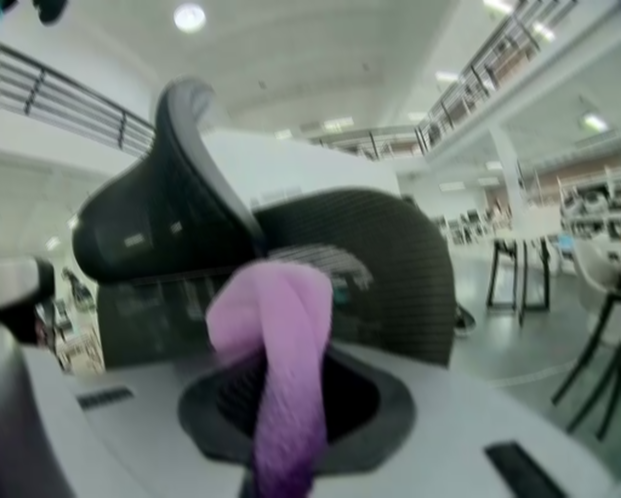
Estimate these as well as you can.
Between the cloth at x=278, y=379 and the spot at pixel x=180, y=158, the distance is eleven centimetres.
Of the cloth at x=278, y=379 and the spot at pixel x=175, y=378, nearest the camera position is the spot at pixel x=175, y=378.
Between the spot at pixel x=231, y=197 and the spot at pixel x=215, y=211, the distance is one centimetre.
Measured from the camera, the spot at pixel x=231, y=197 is seven centimetres away.
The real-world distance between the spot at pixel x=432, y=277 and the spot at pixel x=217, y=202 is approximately ten centimetres.
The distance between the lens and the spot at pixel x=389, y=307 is eight centimetres.
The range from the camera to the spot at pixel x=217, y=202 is seven centimetres.
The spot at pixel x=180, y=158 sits six centimetres from the camera.
